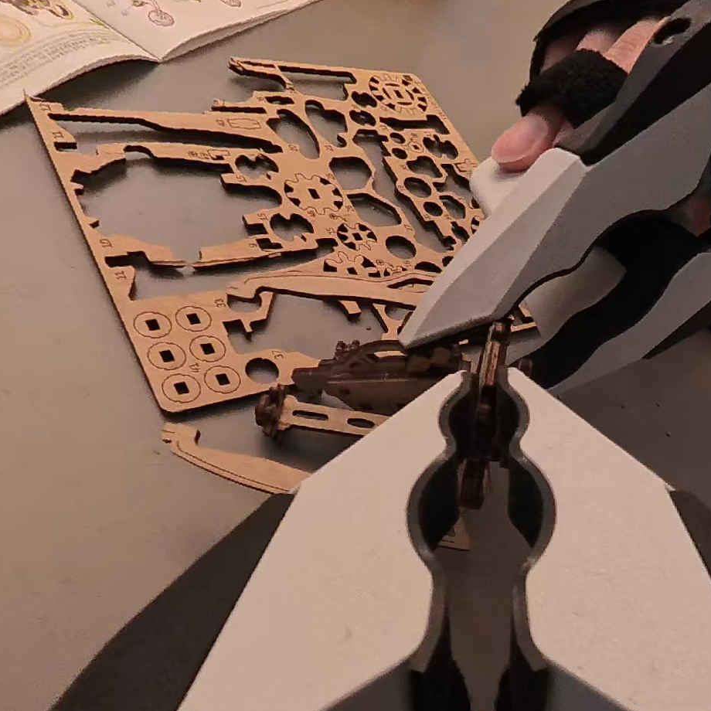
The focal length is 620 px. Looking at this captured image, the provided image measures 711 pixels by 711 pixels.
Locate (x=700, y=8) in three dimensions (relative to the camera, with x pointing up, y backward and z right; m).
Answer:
(0.083, -0.146, 0.083)

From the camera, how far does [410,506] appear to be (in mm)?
91

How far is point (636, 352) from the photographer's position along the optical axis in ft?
0.630

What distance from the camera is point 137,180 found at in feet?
0.837

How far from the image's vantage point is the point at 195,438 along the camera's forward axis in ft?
0.641

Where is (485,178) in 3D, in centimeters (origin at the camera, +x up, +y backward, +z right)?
(5.1, -18.6, 4.0)

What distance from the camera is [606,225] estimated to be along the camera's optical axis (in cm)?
16.1

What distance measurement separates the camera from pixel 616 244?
0.202 m

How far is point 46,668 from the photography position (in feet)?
0.499

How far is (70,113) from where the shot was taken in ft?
0.855

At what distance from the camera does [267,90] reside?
0.314 metres

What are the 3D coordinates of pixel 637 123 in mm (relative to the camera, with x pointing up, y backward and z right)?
(56, -148, 69)
